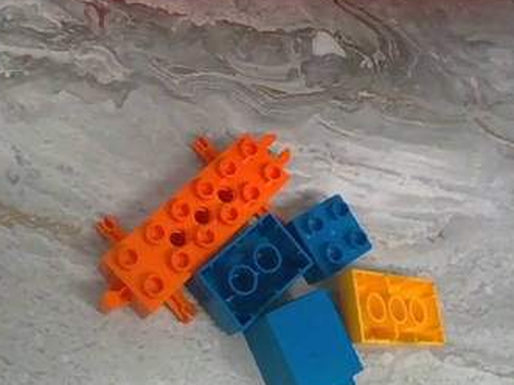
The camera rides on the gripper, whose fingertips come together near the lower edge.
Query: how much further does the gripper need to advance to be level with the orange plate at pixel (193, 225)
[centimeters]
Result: approx. 16.5 cm
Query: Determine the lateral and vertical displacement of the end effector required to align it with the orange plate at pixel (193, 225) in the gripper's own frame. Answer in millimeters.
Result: 13 mm to the left, then 76 mm down
